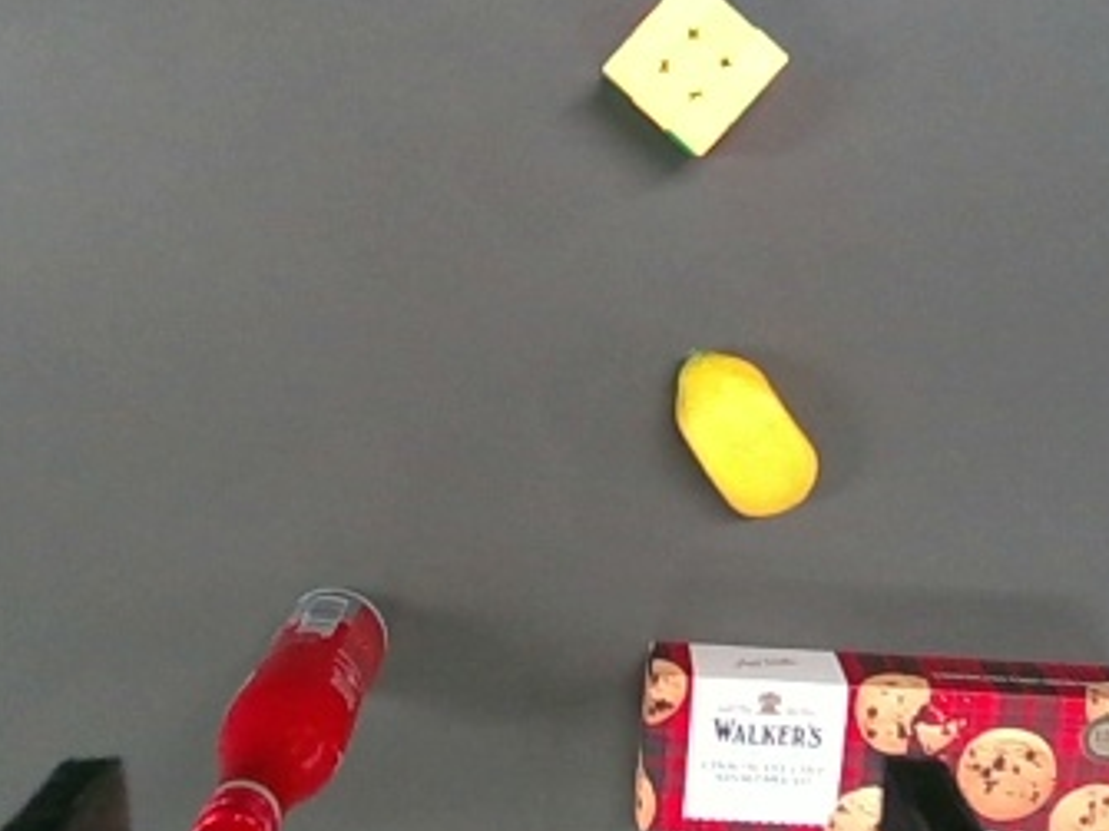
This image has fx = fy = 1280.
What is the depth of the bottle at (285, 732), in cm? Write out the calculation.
Physical size ≈ 5.1 cm
Opposite edges: (230, 705), (340, 760)
Size in pixels = √((340 − 230)² + (760 − 705)²) = 123 px
Distance from the camera = focal length × physical size / size in pixels = 1280 × 5.1 / 123 = 53.1 cm
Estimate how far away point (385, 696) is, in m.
0.65
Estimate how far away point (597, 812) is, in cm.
65.9
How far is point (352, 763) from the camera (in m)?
0.66
